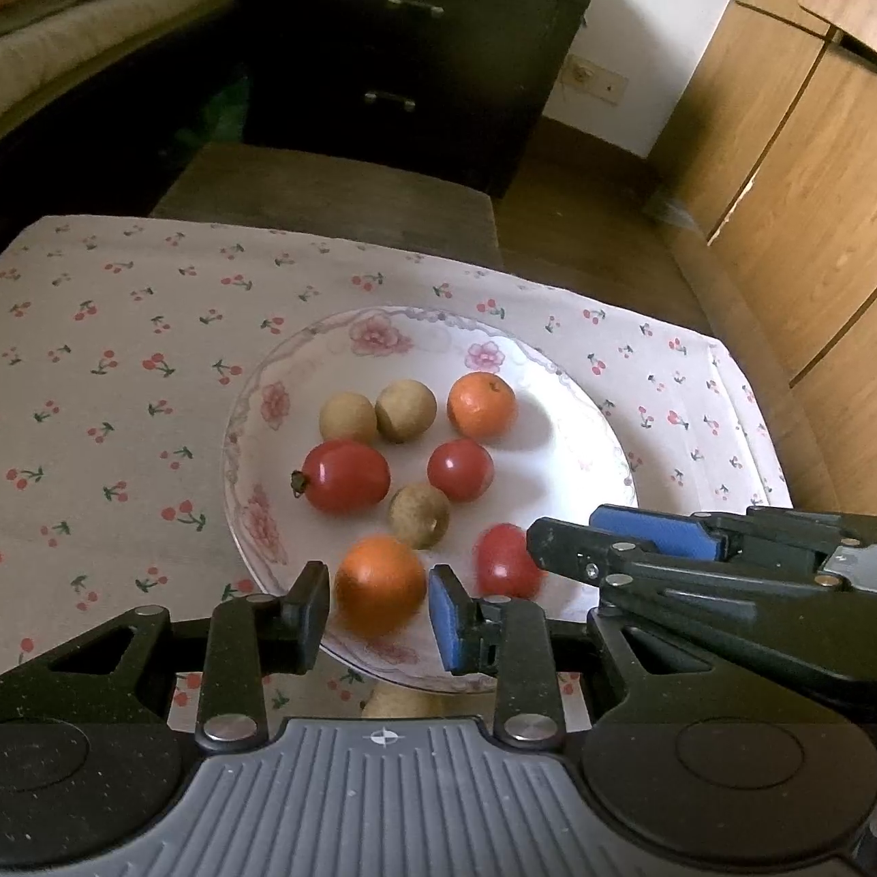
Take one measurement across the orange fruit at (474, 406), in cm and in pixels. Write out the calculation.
Physical size ≈ 3.4 cm
Edges: (447, 406), (517, 406)
Size in the image = 517 - 447 = 70 px
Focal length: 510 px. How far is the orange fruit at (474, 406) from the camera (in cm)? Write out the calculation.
Depth = focal length × physical size / size in the image = 510 × 3.4 / 70 = 24.8 cm
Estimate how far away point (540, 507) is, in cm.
23.8
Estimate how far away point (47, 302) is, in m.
0.249
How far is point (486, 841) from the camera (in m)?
0.041
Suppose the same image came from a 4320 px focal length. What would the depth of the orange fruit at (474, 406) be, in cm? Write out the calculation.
Depth = focal length × physical size / size in the image = 4320 × 3.4 / 70 = 209.8 cm
